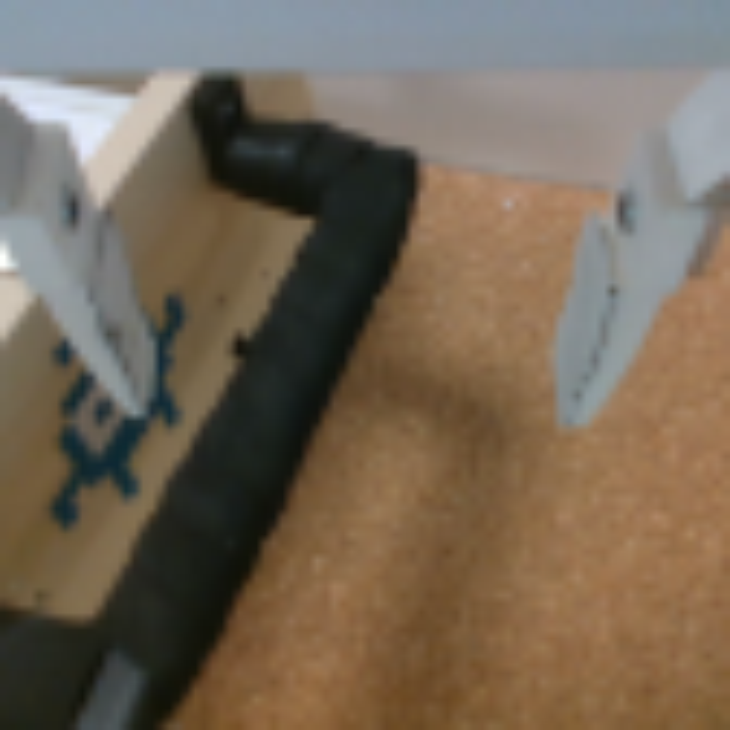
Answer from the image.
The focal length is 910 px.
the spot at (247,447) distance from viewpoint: 9 in
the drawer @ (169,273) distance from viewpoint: 12 in
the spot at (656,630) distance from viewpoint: 14 in
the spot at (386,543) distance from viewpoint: 15 in
